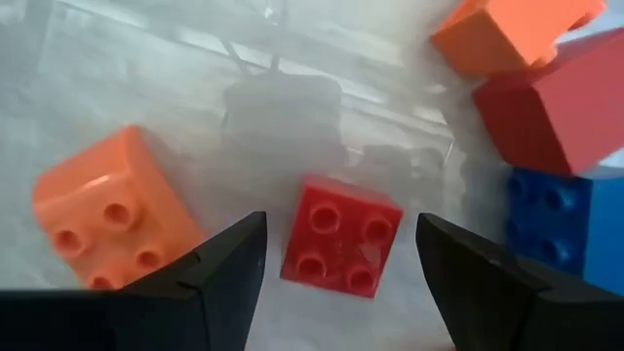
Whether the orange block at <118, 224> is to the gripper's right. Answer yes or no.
no
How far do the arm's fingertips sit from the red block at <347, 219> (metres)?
Roughly 0.017 m.
